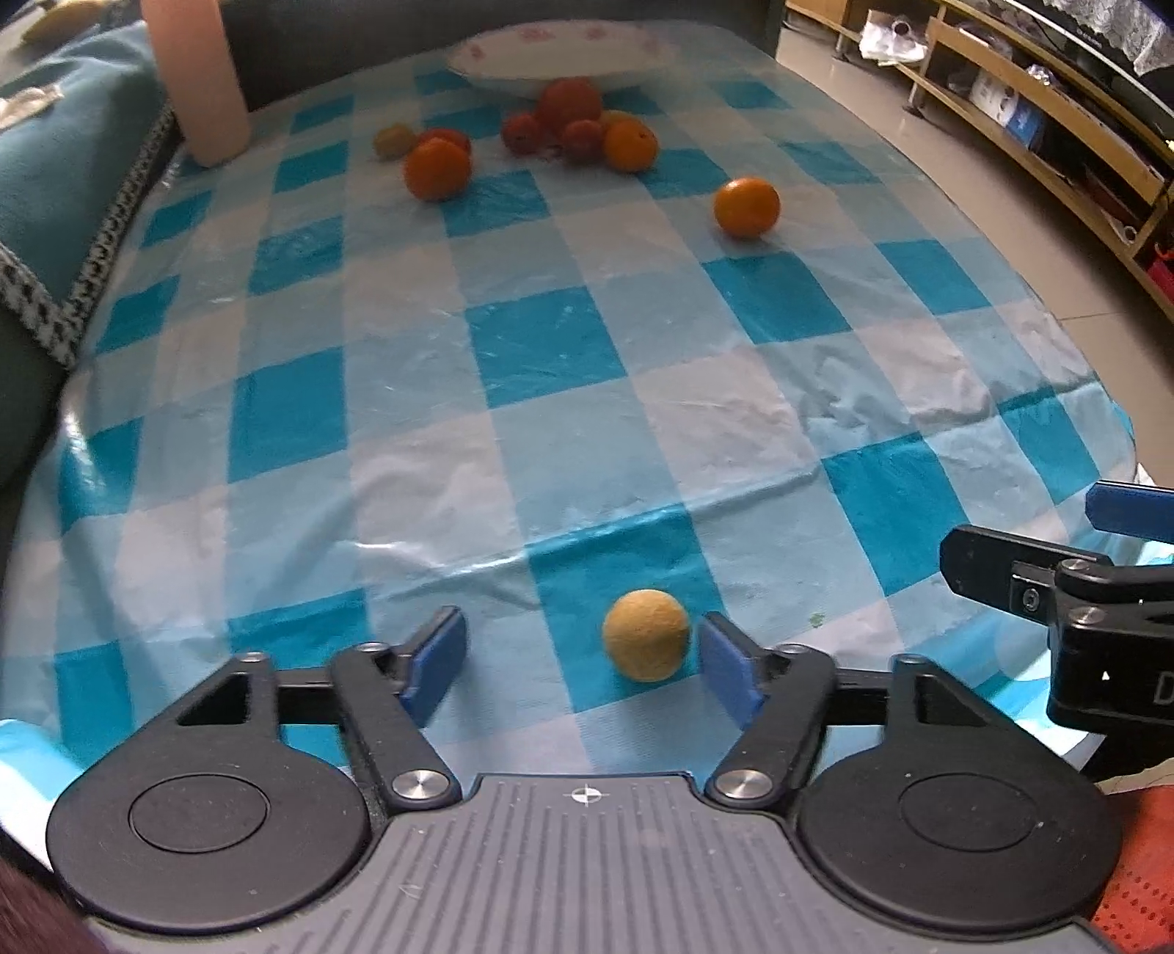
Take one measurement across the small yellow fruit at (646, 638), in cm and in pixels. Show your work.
Physical size ≈ 2.8 cm
Edges: (646, 588), (646, 683)
Apparent size = 683 - 588 = 95 px
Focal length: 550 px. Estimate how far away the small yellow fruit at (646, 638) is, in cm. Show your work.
Distance = focal length * physical size / apparent size = 550 * 2.8 / 95 = 16.2 cm
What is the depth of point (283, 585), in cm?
17.1
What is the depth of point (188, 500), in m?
0.184
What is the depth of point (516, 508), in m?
0.187
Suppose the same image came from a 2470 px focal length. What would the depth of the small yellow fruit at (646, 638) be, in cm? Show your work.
Distance = focal length * physical size / apparent size = 2470 * 2.8 / 95 = 72.8 cm
